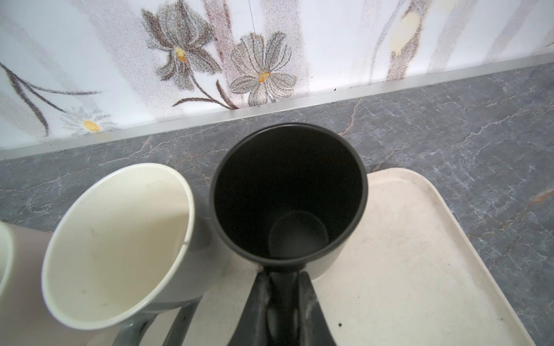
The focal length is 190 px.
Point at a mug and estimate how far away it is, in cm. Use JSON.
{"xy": [112, 278], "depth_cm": 12.2}
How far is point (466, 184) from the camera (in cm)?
20.0
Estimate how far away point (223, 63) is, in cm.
25.7
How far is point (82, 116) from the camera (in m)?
0.289
